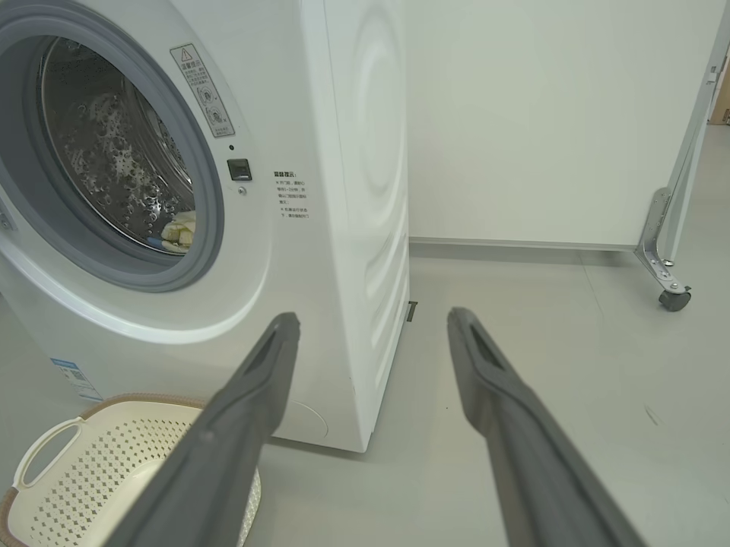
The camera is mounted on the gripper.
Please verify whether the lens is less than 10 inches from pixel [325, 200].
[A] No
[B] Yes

A

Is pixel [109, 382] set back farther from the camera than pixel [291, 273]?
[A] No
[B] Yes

B

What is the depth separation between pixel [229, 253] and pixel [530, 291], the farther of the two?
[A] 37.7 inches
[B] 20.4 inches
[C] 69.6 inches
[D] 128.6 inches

B

